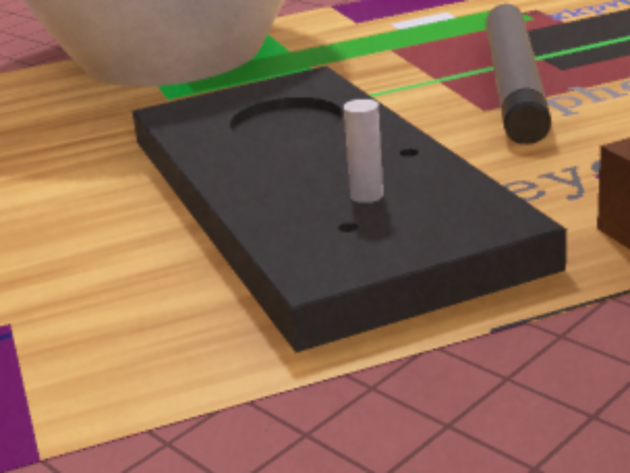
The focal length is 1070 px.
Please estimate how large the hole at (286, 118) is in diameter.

approximately 3.4 cm

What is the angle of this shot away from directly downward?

approximately 62°

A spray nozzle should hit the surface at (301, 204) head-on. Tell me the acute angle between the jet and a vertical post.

approximately 0°

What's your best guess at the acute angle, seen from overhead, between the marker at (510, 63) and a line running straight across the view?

approximately 85°

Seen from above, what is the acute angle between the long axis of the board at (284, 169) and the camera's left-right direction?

approximately 67°

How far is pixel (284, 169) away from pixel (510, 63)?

approximately 9.4 cm

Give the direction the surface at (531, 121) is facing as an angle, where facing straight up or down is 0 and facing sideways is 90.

approximately 90°

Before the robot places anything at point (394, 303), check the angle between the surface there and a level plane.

approximately 90°

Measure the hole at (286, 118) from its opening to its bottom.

approximately 0.4 cm

